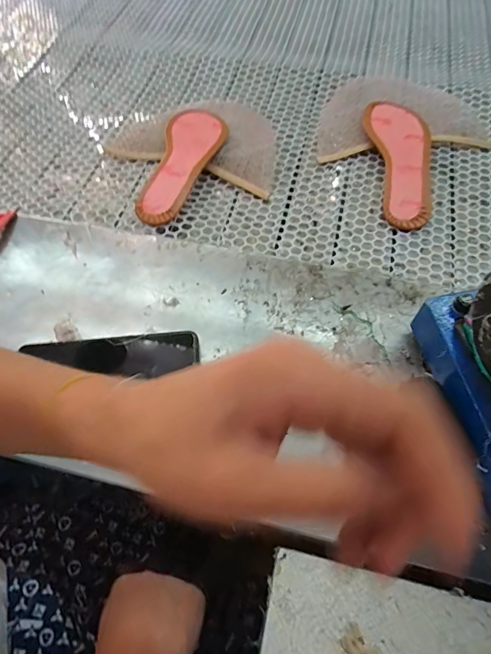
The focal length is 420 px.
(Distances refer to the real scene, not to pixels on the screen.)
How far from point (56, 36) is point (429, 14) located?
66.5cm

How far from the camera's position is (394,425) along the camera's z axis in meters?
0.13

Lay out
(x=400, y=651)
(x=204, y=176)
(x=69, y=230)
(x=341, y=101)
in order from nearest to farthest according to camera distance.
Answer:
(x=400, y=651), (x=69, y=230), (x=204, y=176), (x=341, y=101)

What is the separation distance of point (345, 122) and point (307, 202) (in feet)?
0.53

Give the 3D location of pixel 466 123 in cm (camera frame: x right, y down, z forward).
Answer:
(31.0, -28.5, 58.9)

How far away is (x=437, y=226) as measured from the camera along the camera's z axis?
0.49 metres

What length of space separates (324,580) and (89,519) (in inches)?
10.58

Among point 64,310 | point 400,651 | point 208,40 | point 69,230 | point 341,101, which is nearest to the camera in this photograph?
point 400,651

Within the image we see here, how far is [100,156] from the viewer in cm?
57.8

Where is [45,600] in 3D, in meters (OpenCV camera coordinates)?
(-0.181, 0.249, 0.382)

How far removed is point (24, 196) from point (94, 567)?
0.44 metres

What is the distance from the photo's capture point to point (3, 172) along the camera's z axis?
0.56m

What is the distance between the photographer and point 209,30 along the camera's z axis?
72.7 centimetres

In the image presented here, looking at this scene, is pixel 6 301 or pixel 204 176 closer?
pixel 6 301

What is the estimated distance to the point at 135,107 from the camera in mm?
631

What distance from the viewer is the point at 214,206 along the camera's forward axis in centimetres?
51.2

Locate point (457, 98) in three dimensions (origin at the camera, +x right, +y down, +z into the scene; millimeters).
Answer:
(308, -333, 612)

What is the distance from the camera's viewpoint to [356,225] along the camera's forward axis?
0.50 m

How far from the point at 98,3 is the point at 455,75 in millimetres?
671

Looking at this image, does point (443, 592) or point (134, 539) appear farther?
point (134, 539)

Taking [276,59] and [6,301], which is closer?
[6,301]

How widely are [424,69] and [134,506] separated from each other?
75.3 cm

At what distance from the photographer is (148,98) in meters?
0.64
